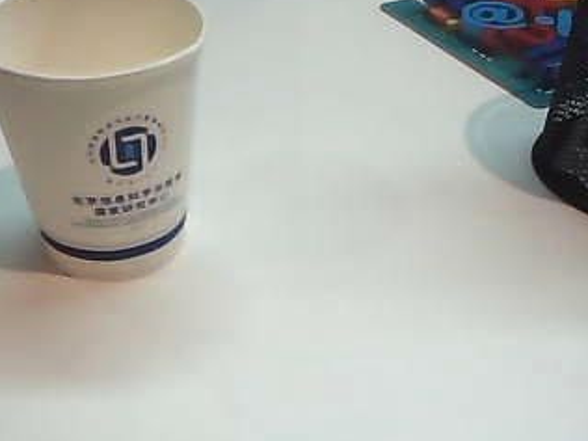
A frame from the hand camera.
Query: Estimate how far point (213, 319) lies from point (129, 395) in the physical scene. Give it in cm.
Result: 4.2 centimeters
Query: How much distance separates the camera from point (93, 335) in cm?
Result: 27.6 centimeters
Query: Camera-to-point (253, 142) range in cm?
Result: 37.4 centimeters
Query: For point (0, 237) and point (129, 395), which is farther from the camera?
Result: point (0, 237)
